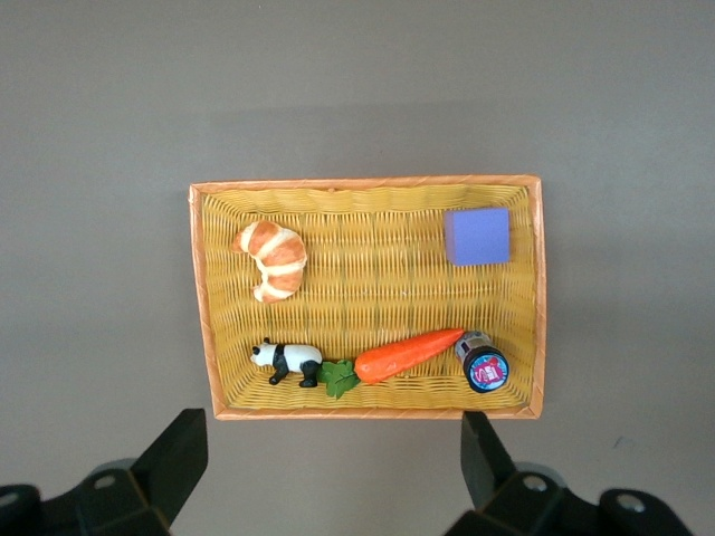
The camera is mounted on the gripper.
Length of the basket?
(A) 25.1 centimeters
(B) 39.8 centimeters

(B) 39.8 centimeters

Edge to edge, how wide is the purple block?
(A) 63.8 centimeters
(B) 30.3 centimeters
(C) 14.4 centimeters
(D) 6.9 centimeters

(D) 6.9 centimeters

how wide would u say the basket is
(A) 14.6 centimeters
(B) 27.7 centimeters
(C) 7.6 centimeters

(B) 27.7 centimeters

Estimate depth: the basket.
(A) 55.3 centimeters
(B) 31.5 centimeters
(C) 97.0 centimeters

(A) 55.3 centimeters

